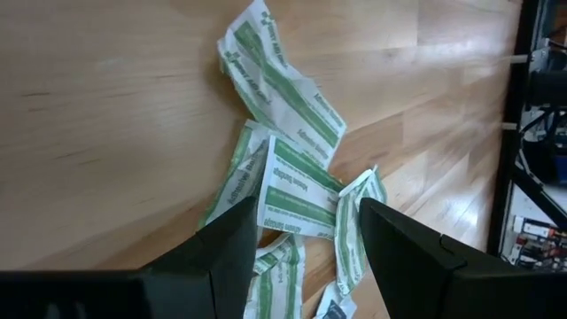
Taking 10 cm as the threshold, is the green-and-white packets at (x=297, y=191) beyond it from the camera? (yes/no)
Yes.

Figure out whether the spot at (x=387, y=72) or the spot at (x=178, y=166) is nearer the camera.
The spot at (x=178, y=166).

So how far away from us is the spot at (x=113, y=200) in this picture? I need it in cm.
8.3 cm.

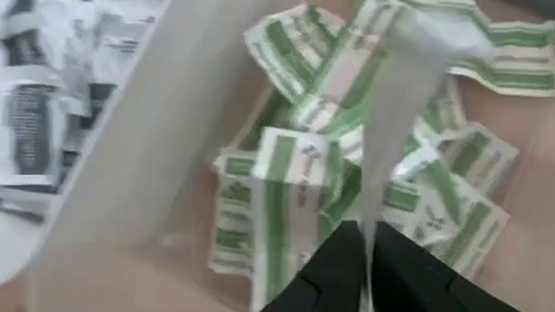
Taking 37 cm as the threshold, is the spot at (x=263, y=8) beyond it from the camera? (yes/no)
No.

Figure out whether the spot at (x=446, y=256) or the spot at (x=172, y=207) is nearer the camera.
The spot at (x=446, y=256).

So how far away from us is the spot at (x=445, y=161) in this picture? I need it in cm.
15.9 cm.

